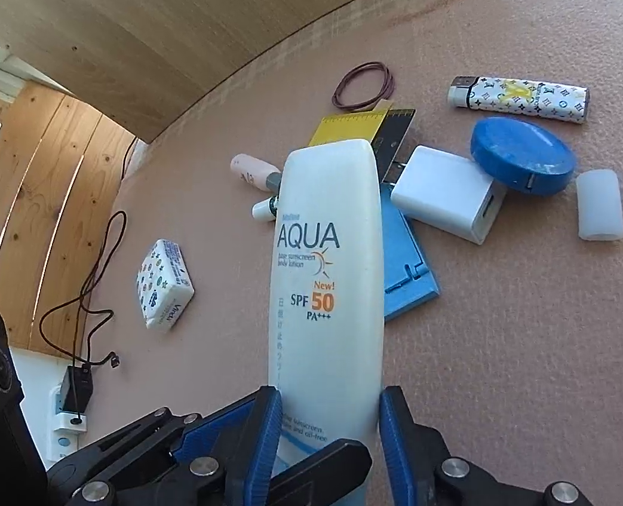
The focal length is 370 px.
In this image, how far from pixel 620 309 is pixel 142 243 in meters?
0.465

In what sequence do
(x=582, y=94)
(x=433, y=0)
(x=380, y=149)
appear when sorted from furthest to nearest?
(x=433, y=0)
(x=380, y=149)
(x=582, y=94)

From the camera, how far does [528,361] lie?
0.130 meters

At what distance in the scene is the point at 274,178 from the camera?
0.845 feet

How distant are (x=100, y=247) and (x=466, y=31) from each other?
597mm

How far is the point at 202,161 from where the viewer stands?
38.9cm

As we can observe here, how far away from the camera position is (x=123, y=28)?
1.203 ft

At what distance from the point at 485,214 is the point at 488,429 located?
0.095 m

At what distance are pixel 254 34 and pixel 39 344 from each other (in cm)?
52.7

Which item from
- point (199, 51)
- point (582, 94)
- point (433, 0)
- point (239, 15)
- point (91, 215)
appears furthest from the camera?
point (91, 215)

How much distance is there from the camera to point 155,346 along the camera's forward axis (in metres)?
0.328

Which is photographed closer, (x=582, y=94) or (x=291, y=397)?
(x=291, y=397)

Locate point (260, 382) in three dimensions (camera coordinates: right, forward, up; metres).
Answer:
(-0.033, 0.223, -0.081)

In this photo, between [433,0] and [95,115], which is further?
[95,115]

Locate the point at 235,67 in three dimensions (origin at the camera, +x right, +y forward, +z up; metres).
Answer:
(-0.098, 0.424, 0.241)

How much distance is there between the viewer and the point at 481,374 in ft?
0.462

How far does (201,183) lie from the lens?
0.369 m

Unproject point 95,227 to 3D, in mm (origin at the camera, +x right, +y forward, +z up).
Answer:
(-371, 558, 55)

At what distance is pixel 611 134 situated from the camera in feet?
0.428

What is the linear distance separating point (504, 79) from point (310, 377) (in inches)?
7.31

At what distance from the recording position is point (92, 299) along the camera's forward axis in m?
0.511

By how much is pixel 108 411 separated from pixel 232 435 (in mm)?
385

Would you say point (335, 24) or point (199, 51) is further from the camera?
point (199, 51)
